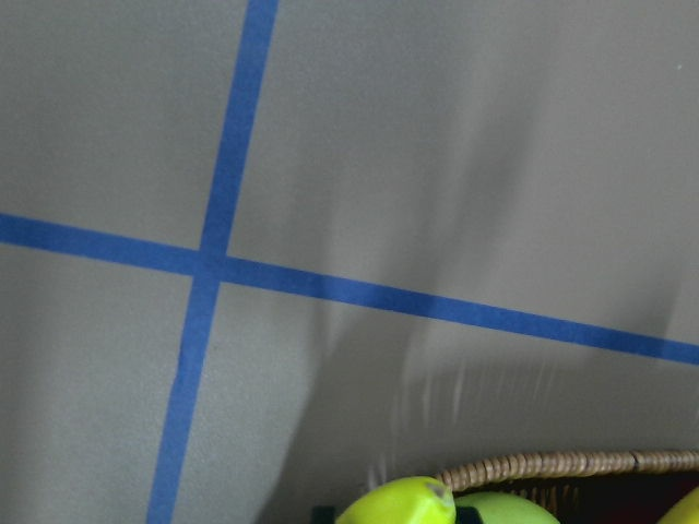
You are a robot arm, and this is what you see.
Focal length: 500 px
How far away does the wicker basket at (x=546, y=467) sit from the point where this was shot? Answer in a sentence.
Answer: The picture puts the wicker basket at (x=546, y=467) at a depth of 0.187 metres.
Camera distance of pixel (x=50, y=135)? Answer in a sentence.
Answer: The distance from the camera to pixel (x=50, y=135) is 0.167 metres.
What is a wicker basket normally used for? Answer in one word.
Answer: Storage
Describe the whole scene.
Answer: A flat grey surface is marked with blue lines that cross on the left side. At the bottom right is part of a woven basket, with rounded green and yellow-green objects near its rim. Soft shadows fall across the surface.
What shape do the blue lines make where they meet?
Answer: They make a cross shape.
How far is pixel (x=84, y=52) from me, looking through this camera? Answer in a sentence.
Answer: In camera coordinates, pixel (x=84, y=52) has a depth of 0.164 metres.
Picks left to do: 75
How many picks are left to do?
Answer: 75 picks
